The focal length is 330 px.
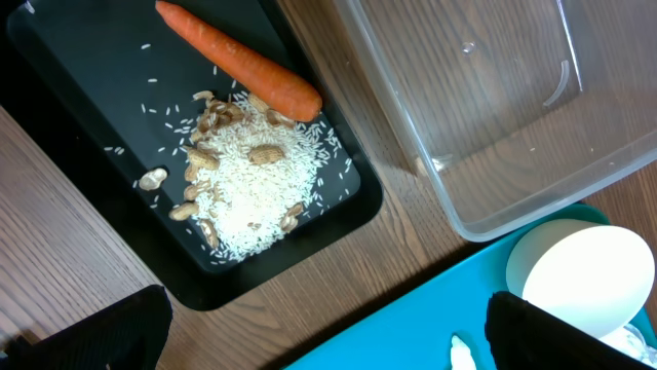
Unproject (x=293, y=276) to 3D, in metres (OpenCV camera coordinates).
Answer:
(-0.036, 0.085, 0.314)

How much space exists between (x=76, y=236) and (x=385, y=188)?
271 millimetres

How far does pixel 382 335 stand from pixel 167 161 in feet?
0.86

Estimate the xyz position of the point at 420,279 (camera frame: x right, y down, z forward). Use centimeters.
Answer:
(8.8, 9.2, 32.8)

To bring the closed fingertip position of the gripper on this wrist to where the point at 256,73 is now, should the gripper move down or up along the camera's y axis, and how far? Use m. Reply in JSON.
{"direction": "up", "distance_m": 0.113}

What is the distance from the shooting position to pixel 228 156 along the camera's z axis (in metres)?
0.26

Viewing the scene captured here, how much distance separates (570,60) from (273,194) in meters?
0.27

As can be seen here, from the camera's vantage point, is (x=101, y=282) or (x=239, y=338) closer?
(x=101, y=282)

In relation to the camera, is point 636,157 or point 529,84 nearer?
point 636,157

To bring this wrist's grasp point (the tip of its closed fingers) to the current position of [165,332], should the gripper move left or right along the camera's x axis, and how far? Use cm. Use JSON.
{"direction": "left", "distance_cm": 4.6}

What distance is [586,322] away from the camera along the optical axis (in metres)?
0.30

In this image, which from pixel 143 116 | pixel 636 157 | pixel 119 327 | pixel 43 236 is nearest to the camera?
pixel 119 327

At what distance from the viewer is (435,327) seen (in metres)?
0.35

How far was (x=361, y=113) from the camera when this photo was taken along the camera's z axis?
276 mm

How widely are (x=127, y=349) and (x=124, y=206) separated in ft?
0.73

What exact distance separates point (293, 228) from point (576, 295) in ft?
0.85

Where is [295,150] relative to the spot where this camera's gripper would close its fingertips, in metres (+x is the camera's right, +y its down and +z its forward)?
(-0.028, -0.063, 0.177)

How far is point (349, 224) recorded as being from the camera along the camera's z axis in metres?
0.28

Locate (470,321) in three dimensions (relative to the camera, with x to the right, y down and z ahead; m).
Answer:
(0.147, 0.142, 0.348)

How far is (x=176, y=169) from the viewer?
0.887 feet

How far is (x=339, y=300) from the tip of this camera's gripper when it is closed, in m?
0.24

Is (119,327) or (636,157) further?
(636,157)

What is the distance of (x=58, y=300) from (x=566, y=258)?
450mm

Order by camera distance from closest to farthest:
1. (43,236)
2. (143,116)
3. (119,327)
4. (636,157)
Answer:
(119,327)
(636,157)
(143,116)
(43,236)

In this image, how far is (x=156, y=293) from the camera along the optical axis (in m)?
0.09

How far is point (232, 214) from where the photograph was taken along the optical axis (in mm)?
280

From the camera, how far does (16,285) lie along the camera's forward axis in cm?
29.1
